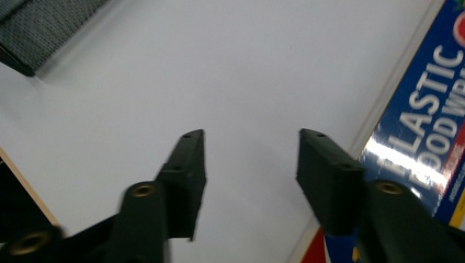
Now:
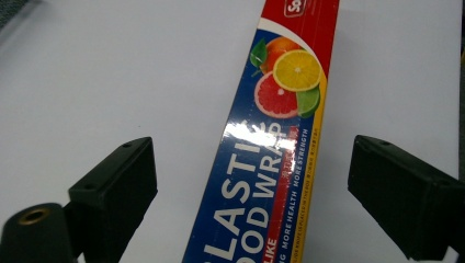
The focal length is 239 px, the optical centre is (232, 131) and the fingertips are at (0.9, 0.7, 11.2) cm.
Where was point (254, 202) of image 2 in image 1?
[443, 115]
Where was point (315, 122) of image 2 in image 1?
out of view
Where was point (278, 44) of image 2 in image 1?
out of view
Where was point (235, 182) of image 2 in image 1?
[424, 94]
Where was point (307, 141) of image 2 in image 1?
out of view
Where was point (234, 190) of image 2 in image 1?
[422, 102]
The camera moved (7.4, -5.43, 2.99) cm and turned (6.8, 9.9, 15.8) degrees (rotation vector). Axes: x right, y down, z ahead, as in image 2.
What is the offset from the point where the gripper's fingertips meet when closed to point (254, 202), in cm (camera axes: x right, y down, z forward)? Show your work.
Match in image 1: (443, 115)
Lens distortion: small
With the camera's turn undone = (443, 115) rotated by (-6.8, -9.9, -15.8) degrees = (370, 99)
Parallax in x = 370 - 254 = 116 px
Pixels from centre = 370 - 232 = 138 px
Depth = (focal length · move right - pixels from centre · move ahead) / parallax = (239 · 7.4 - 138 · 2.99) / 116 = (1768.6 - 412.62) / 116 = 1355.98 / 116 = 11.7 cm
Right of the camera = (x - centre x) · depth / focal length = (254 - 232) · 11.7 / 239 = 1.1 cm
Down from the camera = (y - centre y) · depth / focal length = (202 - 131) · 11.7 / 239 = 3.5 cm
Offset = (right, down, depth) - fingertips = (1.1, 3.5, 11.7) - (0.9, 0.7, 11.2) = (0.2, 2.8, 0.5) cm
Would the fingertips close on that exact spot? no
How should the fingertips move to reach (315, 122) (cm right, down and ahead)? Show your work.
Match in image 1: out of view, so can't triangulate
Depth ≈ 13.0 cm
Right of the camera = (x - centre x) · depth / focal length = (315 - 232) · 13.0 / 239 = 4.5 cm
Down from the camera = (y - centre y) · depth / focal length = (122 - 131) · 13.0 / 239 = -0.5 cm
Offset = (right, down, depth) - fingertips = (4.5, -0.5, 13.0) - (0.9, 0.7, 11.2) = (3.6, -1.2, 1.8) cm
Would the fingertips close on that exact spot? no
